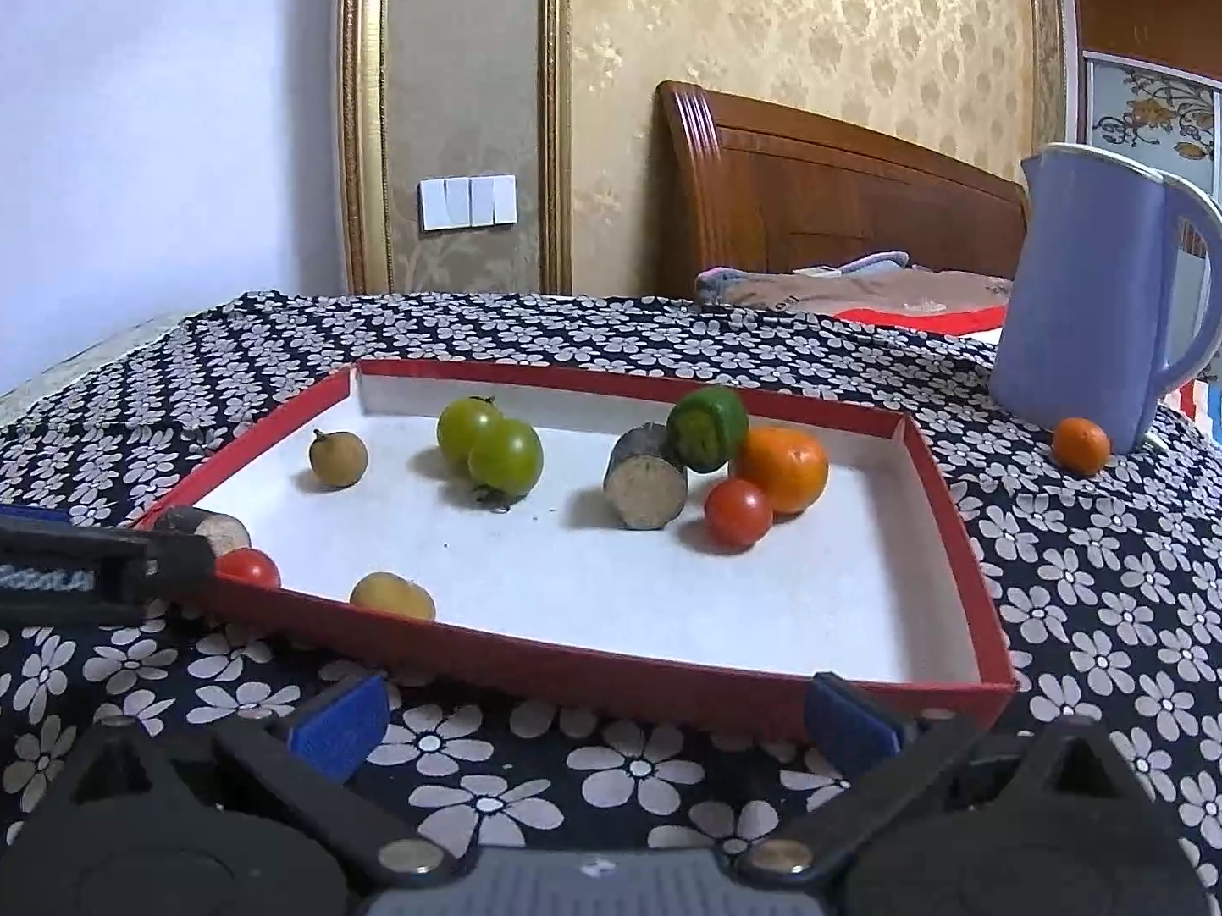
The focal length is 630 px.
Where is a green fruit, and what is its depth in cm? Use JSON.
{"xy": [705, 418], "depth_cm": 24.7}
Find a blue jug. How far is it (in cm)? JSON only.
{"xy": [1106, 300], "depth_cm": 33.2}
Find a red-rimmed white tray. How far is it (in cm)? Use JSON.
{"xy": [581, 655], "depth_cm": 16.1}
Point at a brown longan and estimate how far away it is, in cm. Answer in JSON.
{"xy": [337, 458], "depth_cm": 28.6}
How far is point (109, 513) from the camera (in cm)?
28.0
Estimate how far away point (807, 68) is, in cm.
121.5
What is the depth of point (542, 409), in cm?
34.0
